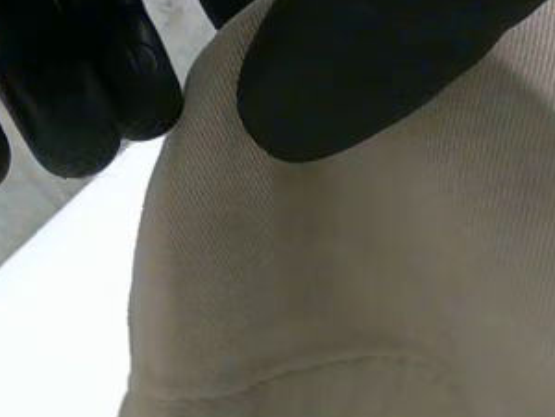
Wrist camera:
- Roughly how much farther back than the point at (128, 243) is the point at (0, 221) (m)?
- roughly 0.108 m
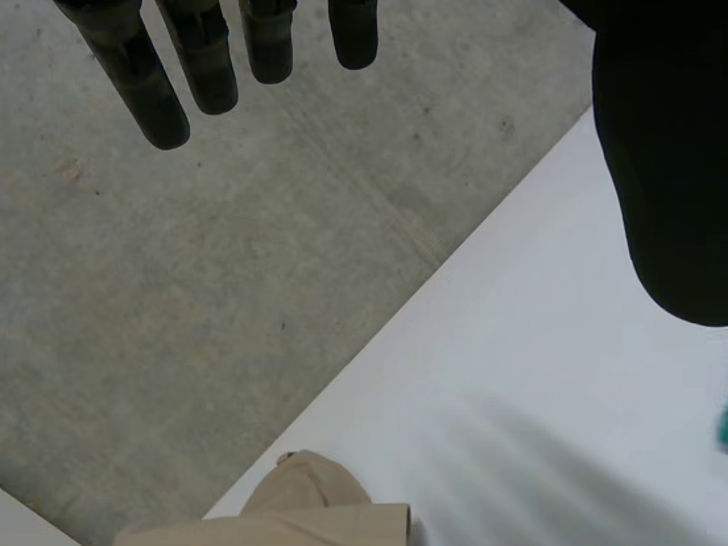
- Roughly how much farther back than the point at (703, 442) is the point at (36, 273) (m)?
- roughly 0.352 m
